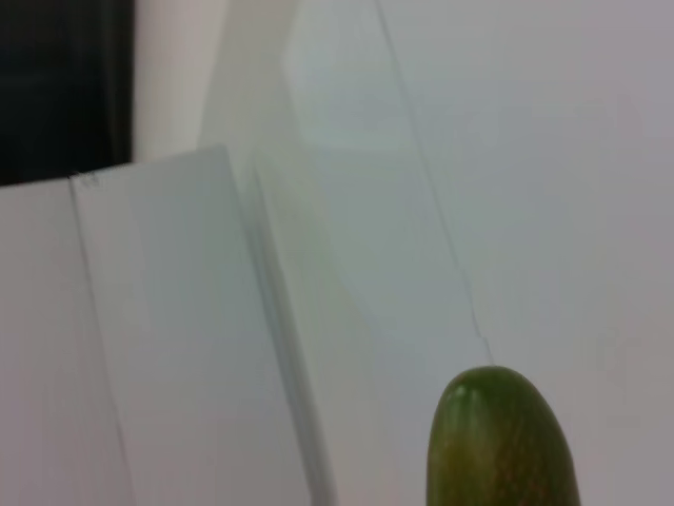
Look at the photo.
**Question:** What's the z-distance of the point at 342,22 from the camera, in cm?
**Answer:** 84.8 cm

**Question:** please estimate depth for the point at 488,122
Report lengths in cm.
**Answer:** 59.8 cm

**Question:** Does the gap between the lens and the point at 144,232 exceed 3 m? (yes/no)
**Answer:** No

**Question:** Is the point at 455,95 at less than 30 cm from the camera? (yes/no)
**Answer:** No

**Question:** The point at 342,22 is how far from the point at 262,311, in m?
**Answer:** 0.710 m

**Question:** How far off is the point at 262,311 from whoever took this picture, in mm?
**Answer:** 1386 mm

